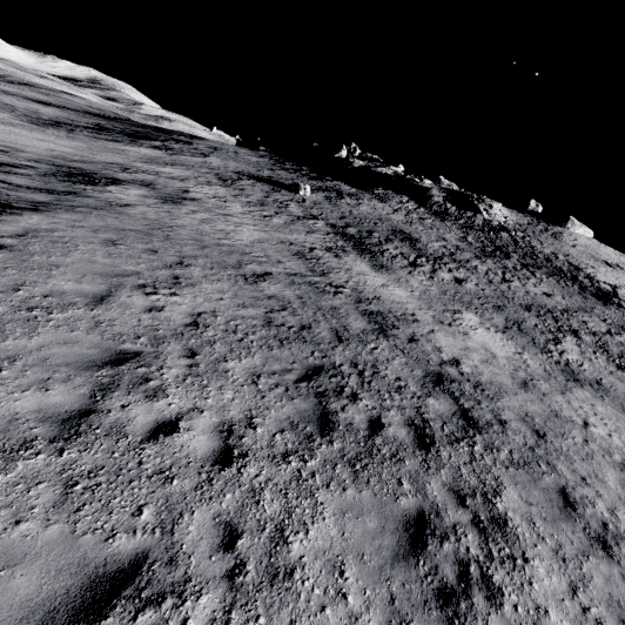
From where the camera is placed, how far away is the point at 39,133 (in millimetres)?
26267

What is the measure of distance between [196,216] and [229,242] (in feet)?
11.9

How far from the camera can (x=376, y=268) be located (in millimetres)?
21930

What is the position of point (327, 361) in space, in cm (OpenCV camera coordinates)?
(39, 124, 959)

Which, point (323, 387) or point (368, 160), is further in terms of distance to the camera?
point (368, 160)

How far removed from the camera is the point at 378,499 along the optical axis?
19.6 ft

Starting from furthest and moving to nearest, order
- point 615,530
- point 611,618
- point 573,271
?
1. point 573,271
2. point 615,530
3. point 611,618

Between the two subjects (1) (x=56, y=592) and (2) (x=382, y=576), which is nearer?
(1) (x=56, y=592)

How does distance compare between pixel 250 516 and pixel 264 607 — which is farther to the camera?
pixel 250 516

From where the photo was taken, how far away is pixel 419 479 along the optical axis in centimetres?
668

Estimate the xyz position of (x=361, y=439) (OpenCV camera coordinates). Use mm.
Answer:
(948, 2447, 7202)

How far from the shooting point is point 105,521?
14.1ft

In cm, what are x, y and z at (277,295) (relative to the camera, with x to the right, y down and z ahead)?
(-115, -58, 1272)

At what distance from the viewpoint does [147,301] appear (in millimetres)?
9393

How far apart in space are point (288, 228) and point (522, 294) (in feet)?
53.2

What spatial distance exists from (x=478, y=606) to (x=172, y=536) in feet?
13.1

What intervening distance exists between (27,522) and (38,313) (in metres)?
4.77

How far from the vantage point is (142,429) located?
5690 millimetres

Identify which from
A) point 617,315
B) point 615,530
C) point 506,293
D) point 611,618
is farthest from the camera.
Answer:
point 617,315

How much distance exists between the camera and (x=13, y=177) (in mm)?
15118

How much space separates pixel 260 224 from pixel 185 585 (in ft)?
66.7

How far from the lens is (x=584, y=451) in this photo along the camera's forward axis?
9.65 metres

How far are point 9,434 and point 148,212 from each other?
1388 centimetres
